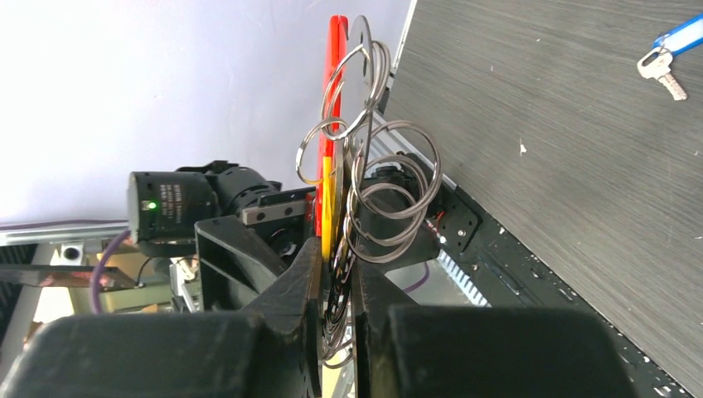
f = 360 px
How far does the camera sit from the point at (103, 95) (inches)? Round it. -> The depth of the point at (103, 95) is 23 inches.
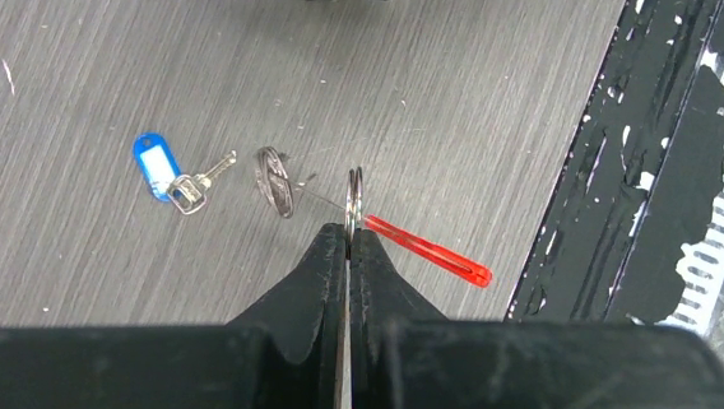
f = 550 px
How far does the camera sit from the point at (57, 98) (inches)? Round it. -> The depth of the point at (57, 98) is 14 inches.
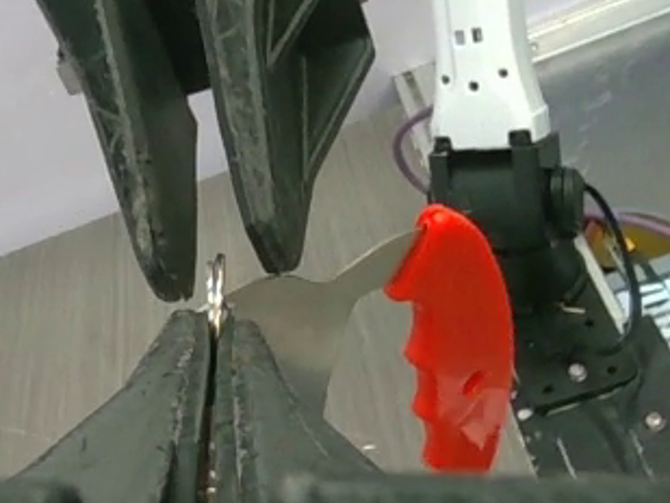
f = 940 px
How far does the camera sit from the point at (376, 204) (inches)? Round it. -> The depth of the point at (376, 204) is 32 inches.
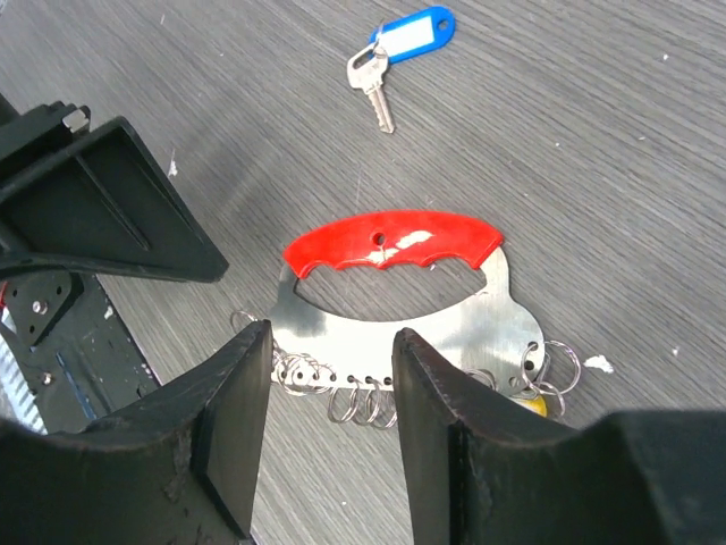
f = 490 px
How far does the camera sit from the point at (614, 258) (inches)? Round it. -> The depth of the point at (614, 258) is 8 inches.
